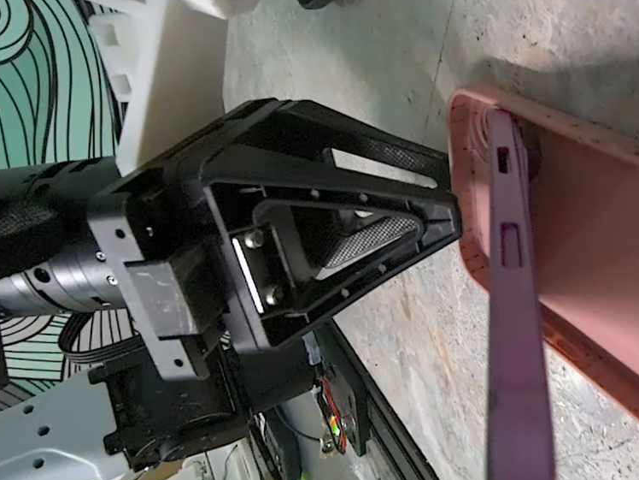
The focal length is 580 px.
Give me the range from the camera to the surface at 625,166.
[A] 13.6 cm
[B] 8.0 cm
[A] 13.6 cm
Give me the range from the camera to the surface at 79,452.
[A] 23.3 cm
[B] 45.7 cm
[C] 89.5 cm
[B] 45.7 cm
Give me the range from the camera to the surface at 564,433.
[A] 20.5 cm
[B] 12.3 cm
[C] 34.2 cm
[A] 20.5 cm
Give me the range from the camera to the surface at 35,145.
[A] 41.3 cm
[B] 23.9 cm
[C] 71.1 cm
[C] 71.1 cm
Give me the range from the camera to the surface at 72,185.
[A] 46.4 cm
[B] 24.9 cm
[B] 24.9 cm
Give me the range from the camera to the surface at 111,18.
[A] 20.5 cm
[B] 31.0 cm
[A] 20.5 cm
